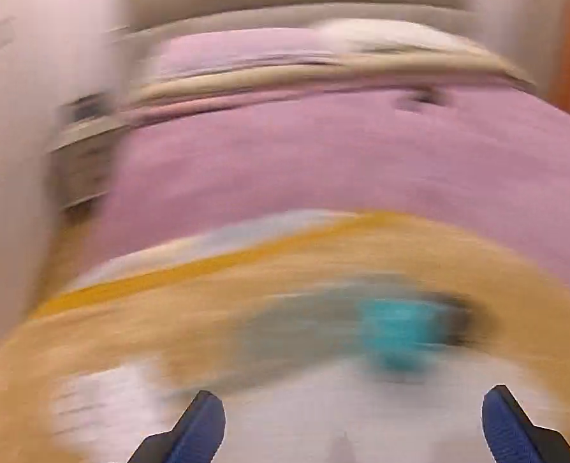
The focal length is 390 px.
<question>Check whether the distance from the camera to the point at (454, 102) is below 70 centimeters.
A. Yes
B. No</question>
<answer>B</answer>
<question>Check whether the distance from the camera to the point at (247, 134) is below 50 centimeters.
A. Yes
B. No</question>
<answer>B</answer>
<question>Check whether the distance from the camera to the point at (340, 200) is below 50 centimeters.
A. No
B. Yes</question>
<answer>A</answer>
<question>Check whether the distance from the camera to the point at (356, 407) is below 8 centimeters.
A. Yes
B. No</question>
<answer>B</answer>
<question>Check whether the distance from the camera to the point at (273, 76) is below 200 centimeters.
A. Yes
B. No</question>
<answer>A</answer>
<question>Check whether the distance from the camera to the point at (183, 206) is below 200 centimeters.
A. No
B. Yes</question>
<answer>B</answer>
